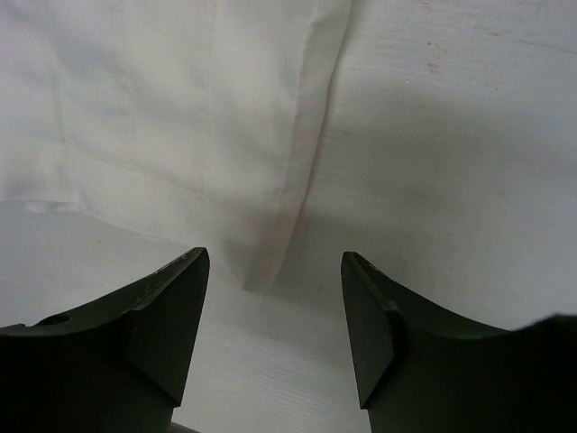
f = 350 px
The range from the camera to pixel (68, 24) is 5.6 in.
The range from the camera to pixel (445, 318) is 3.1 in.
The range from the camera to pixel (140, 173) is 6.7 in.
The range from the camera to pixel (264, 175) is 6.1 in.
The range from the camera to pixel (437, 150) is 5.3 in.
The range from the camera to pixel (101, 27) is 5.5 in.
